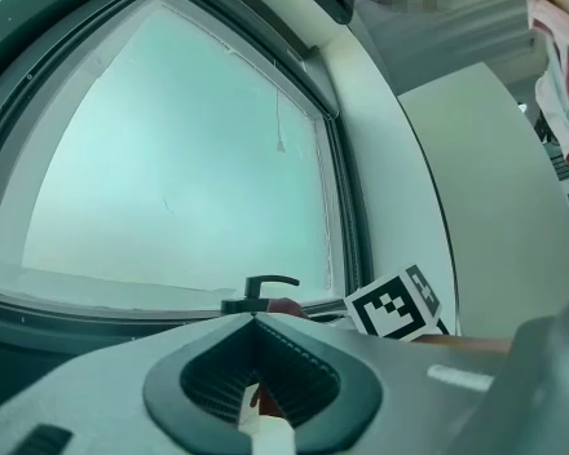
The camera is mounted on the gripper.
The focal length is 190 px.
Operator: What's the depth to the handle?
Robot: 33.1 centimetres.
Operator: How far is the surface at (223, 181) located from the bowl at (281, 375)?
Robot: This photo doesn't show any bowl.
